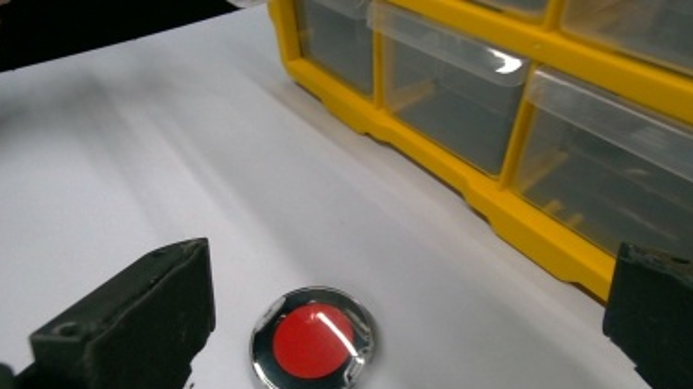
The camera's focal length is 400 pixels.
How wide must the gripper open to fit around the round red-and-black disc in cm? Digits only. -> 6.0
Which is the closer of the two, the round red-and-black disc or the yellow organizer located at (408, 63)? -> round red-and-black disc
